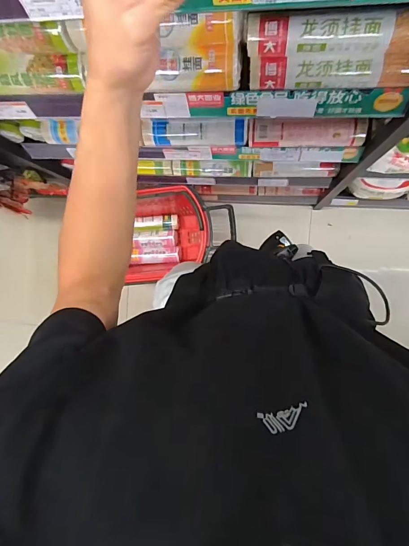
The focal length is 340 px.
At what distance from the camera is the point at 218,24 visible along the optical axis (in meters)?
0.438

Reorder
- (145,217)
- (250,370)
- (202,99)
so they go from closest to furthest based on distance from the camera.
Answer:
(250,370) < (202,99) < (145,217)

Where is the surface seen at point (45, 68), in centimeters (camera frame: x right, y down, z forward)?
(-25.2, -32.5, 53.4)

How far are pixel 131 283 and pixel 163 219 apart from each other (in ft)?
0.985

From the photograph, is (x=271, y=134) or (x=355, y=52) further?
(x=271, y=134)

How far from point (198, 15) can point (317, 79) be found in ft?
0.628

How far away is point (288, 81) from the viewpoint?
1.657 ft

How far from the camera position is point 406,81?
0.488m

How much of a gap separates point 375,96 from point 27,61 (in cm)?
54.7

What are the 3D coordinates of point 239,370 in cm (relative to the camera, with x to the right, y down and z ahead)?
(2.8, 7.9, 27.2)

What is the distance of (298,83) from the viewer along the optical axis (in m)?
0.504

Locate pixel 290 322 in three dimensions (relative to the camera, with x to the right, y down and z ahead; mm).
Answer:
(88, 51, 343)

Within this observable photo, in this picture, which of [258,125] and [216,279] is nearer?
[216,279]

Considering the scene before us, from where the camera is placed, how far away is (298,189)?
127.1 cm

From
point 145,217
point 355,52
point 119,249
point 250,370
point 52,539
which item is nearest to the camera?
point 52,539

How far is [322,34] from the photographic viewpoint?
0.444 meters

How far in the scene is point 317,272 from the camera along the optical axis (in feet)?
1.629

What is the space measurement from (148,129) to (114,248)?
470 mm

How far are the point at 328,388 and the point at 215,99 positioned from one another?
1.586 ft

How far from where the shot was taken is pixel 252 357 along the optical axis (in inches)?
11.25

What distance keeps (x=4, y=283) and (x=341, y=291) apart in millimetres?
1803

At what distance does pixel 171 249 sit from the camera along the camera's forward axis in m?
1.386

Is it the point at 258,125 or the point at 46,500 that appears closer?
the point at 46,500
